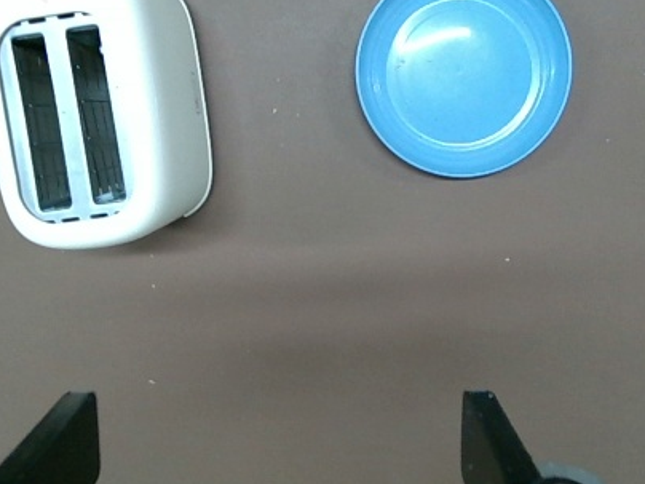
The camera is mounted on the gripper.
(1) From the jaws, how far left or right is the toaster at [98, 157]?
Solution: left 15.8 centimetres
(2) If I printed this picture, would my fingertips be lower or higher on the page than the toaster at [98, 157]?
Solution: lower
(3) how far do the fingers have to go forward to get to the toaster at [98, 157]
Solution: around 30.5 centimetres
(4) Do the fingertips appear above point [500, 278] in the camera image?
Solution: no
